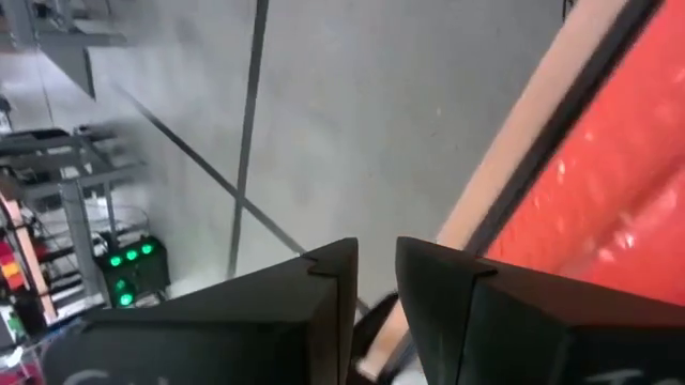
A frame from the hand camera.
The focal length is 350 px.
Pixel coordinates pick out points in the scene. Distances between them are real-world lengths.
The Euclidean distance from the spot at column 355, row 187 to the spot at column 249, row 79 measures 0.7 m.
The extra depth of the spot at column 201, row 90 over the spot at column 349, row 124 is 0.5 m.
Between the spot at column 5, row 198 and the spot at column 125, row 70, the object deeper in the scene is the spot at column 125, row 70.
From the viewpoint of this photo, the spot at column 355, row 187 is 1.2 m away.
